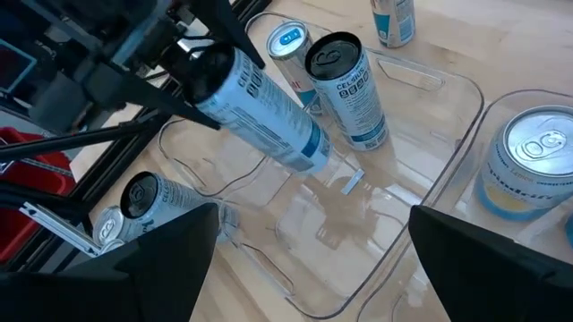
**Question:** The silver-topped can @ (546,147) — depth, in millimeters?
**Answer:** Approximately 197mm

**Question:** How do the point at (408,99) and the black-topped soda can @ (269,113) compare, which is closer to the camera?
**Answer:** The black-topped soda can @ (269,113)

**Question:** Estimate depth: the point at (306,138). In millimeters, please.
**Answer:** Approximately 263mm

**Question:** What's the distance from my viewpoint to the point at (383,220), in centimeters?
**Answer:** Approximately 34.5cm

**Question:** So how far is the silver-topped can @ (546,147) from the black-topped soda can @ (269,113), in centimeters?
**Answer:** Approximately 19.7cm

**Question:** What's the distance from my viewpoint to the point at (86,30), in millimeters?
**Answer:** Approximately 169mm

